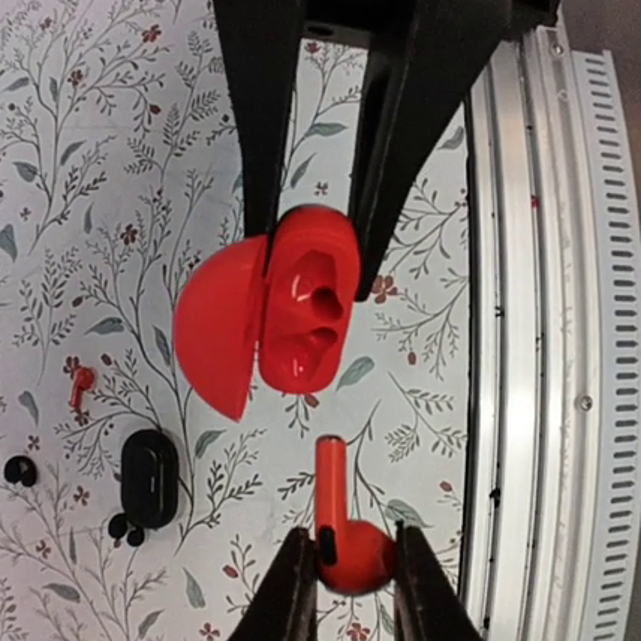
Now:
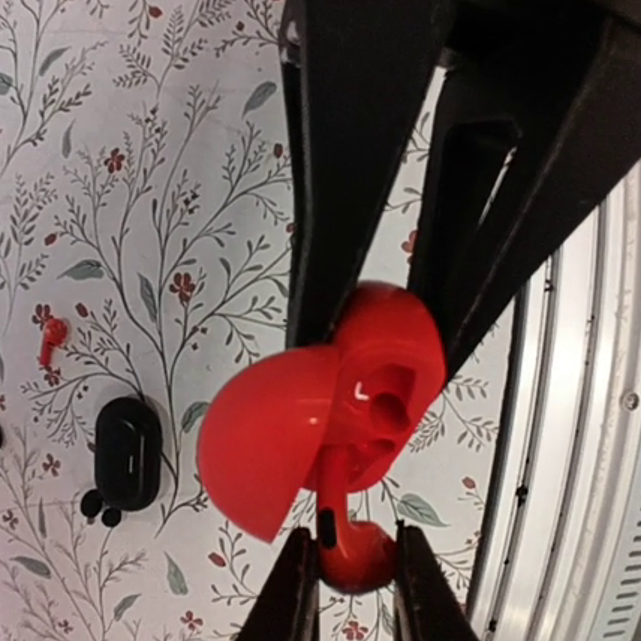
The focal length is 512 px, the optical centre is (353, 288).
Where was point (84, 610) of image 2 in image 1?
[111, 630]
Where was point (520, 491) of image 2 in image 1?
[494, 493]
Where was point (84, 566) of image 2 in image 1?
[111, 588]
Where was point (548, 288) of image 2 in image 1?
[499, 313]
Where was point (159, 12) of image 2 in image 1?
[158, 109]
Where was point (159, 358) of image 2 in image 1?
[174, 396]
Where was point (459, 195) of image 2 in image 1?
moved
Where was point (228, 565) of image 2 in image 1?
[240, 576]
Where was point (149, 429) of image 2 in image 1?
[167, 456]
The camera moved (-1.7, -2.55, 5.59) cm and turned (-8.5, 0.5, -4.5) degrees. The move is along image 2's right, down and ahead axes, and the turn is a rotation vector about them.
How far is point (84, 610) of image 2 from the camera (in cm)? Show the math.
Match in image 1: (111, 630)
Lens distortion: too large to triangulate
Estimated depth ≈ 26.8 cm
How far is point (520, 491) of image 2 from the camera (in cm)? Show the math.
Match in image 1: (494, 493)
Lens distortion: too large to triangulate
Estimated depth ≈ 27.5 cm
